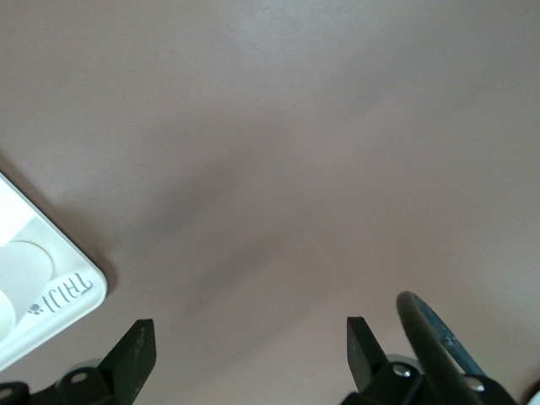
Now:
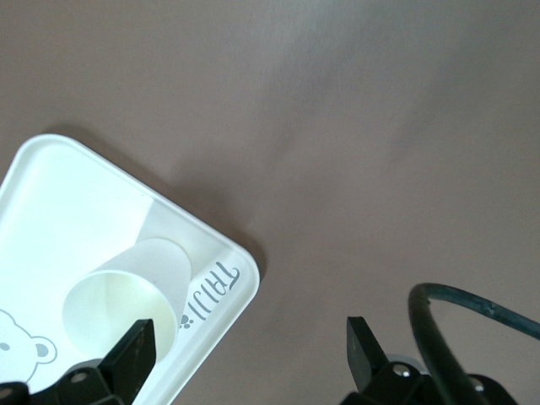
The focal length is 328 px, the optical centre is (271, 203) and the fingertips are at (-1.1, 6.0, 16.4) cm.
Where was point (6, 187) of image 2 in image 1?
out of view
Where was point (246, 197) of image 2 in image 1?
[114, 234]
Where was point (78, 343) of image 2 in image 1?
out of view
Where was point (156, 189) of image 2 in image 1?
[40, 208]
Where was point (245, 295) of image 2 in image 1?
[91, 303]
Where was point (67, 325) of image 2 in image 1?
out of view
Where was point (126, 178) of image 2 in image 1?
[15, 193]
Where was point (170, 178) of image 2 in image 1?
[54, 202]
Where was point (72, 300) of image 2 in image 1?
out of view
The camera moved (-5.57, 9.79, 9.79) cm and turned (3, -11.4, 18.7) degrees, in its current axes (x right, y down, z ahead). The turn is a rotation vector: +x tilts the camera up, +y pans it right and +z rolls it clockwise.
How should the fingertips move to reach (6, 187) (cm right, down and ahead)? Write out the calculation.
Same point in image 1: out of view, so can't triangulate
Depth ≈ 25.7 cm
Right of the camera ≈ -21.1 cm
Down from the camera ≈ -1.3 cm
Offset = (right, down, depth) − fingertips = (-21.1, -1.3, 25.7) − (-1.1, 6.0, 16.4) = (-20.0, -7.3, 9.3) cm
Between the fingers? no
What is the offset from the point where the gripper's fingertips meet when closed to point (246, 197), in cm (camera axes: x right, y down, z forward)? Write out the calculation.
Same point in image 1: (114, 234)
Lens distortion: small
Corrected for the turn = (114, 234) rotated by (-3, 11.4, -18.7) degrees = (205, 284)
Disparity in y = 284 − 197 = 87 px
Pixels from centre = 284 − 203 = 81 px
Depth = (focal length × move down − pixels from centre × move ahead) ÷ disparity = (328 × 9.79 − 81 × 9.79) ÷ 87 = (3211.12 − 792.99) ÷ 87 = 2418.13 ÷ 87 = 27.8 cm
Right of the camera = (x − centre x) × depth ÷ focal length = (246 − 271) × 27.8 ÷ 328 = -2.1 cm
Down from the camera = (y − centre y) × depth ÷ focal length = (197 − 203) × 27.8 ÷ 328 = -0.5 cm
Offset = (right, down, depth) − fingertips = (-2.1, -0.5, 27.8) − (-1.1, 6.0, 16.4) = (-1.0, -6.5, 11.4) cm
Between the fingers? no
